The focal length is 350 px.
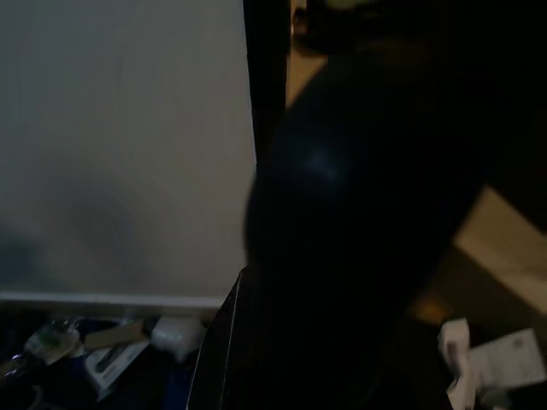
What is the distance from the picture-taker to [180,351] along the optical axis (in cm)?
63.4

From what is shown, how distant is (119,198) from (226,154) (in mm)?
164

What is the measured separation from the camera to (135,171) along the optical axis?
1.344 feet

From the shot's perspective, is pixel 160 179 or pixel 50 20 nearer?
pixel 50 20

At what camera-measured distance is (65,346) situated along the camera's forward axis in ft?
2.143

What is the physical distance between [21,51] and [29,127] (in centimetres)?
9.1

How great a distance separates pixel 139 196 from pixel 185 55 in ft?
0.666

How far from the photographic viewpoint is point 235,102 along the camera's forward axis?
33.6 cm

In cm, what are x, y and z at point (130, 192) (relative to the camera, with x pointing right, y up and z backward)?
(-17.7, 1.2, -43.7)

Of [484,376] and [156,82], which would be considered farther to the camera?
[484,376]

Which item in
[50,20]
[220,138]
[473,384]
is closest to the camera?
[50,20]

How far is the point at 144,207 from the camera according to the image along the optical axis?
0.456 metres

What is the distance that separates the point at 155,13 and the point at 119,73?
0.231 feet

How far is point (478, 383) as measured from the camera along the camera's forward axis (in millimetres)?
567

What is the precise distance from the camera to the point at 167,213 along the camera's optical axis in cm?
46.6

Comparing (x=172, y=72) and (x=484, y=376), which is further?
(x=484, y=376)

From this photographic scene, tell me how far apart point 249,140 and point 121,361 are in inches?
20.47

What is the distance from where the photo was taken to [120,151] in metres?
0.388

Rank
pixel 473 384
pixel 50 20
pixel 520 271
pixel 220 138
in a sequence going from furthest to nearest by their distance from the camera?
pixel 520 271 → pixel 473 384 → pixel 220 138 → pixel 50 20

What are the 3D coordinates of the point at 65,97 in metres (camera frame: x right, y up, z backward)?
(-0.201, 0.102, -0.338)

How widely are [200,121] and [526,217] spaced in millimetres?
904

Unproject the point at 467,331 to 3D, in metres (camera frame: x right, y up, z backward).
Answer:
(0.350, -0.229, -0.607)

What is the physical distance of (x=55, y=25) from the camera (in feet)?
0.937
